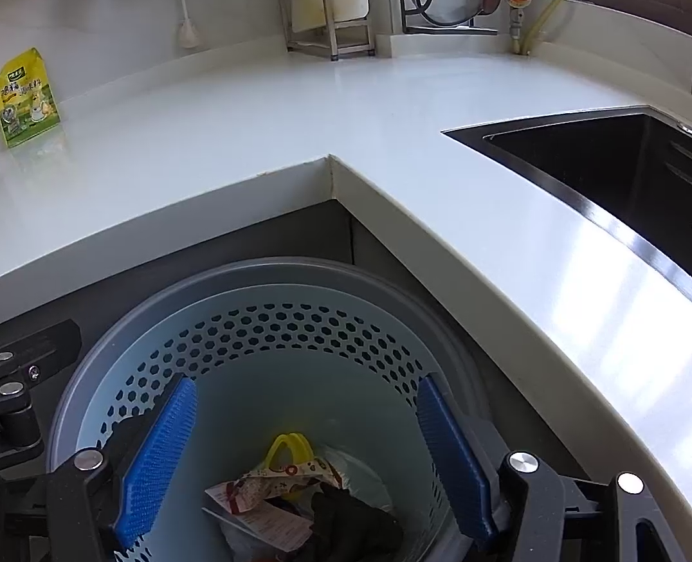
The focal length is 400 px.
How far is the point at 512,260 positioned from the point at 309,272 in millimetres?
152

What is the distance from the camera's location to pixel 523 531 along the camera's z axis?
5.4 cm

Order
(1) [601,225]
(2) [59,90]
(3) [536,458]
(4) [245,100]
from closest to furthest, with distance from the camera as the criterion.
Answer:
1. (3) [536,458]
2. (1) [601,225]
3. (4) [245,100]
4. (2) [59,90]

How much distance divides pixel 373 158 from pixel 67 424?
0.889 feet

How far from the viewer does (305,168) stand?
270 mm

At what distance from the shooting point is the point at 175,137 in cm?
34.8

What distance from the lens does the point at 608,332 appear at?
0.449ft

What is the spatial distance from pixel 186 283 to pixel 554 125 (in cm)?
35.5

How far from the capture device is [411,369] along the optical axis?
0.271 m

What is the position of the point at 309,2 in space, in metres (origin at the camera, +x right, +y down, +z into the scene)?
(-0.050, -0.485, 0.564)

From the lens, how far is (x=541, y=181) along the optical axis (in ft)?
0.763

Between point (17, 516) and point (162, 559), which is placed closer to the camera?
point (17, 516)

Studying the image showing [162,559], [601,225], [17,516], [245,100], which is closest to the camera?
[17,516]

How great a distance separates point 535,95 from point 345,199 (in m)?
0.307

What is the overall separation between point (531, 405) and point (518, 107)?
0.318 metres

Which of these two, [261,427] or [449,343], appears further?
[261,427]

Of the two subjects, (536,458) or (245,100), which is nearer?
(536,458)

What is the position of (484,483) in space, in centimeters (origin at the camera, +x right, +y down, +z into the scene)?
(2.9, 4.1, 7.0)

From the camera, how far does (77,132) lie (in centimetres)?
46.5

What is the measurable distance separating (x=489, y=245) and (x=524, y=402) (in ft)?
0.260

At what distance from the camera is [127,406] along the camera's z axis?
0.256 metres

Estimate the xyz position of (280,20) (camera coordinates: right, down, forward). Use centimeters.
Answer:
(-12.2, -54.0, 68.3)

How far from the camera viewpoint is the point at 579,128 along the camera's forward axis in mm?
337
